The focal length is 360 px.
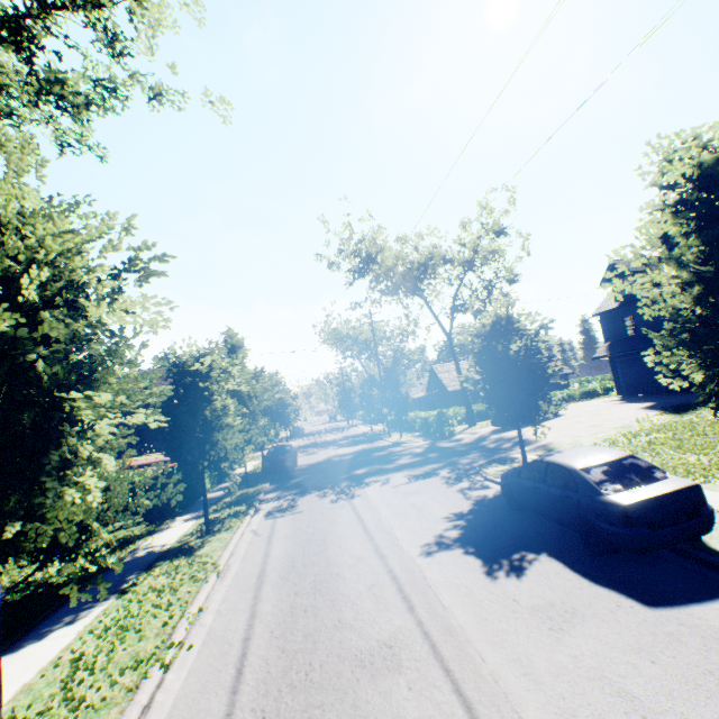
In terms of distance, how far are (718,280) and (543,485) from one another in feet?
16.9

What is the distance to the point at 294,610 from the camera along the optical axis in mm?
6484

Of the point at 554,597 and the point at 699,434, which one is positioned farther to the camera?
the point at 699,434

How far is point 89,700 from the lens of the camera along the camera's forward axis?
191 inches

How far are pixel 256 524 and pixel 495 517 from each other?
25.5 ft

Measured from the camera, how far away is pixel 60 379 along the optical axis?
3.40 metres

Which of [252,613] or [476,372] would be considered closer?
[252,613]

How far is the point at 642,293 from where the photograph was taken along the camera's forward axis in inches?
263

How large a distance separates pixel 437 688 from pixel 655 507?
15.7ft

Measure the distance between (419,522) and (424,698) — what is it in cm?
586

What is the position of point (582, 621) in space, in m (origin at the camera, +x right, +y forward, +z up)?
(3.14, 5.05, -3.69)

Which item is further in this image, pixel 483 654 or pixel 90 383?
pixel 483 654

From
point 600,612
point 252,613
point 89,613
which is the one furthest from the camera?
point 89,613

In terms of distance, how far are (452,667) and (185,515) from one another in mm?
13259

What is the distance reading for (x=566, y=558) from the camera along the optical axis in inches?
270

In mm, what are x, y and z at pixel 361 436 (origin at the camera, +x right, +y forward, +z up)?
(185, 39438, -8442)

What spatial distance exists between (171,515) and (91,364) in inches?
552

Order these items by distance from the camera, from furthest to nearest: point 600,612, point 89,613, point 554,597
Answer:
point 89,613, point 554,597, point 600,612

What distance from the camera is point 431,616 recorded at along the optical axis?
18.7ft

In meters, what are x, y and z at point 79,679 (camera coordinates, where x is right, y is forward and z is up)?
(-4.15, 5.32, -4.73)

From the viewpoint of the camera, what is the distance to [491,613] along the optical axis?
5535mm

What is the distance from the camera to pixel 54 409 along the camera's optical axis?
11.6ft

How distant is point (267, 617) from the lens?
6.40 metres
